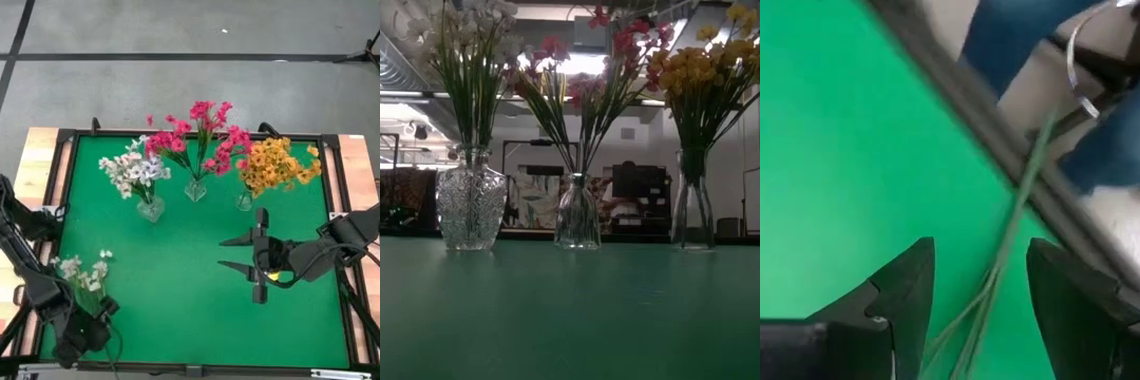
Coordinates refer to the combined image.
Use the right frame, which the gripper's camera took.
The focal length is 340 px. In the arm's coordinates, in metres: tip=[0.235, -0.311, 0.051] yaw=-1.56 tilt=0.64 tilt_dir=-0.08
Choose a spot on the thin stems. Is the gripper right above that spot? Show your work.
Thin stems: at (1001, 259)
Going straight down, the gripper lands at: (955, 268)
Error right in the picture ~ 0.021 m
Error up in the picture ~ 0.004 m
Picture right, in the arm's axes = (cos(yaw), sin(yaw)) = (cos(-1.56), sin(-1.56)) = (0.011, -1.000)
Picture up, in the arm's axes = (-sin(yaw), cos(yaw)) = (1.000, 0.011)
Move = error right * picture right + error up * picture up = 0.021 * (0.011, -1.000) + 0.004 * (1.000, 0.011) = (0.004, -0.021) m
Target = tip + move = (0.235, -0.311) + (0.004, -0.021) = (0.239, -0.332) m
Distance to move = sqrt(0.004**2 + (-0.021)**2) = 0.021 m
Lined up (within 0.02 m)? 0.021 >= 0.02, so no
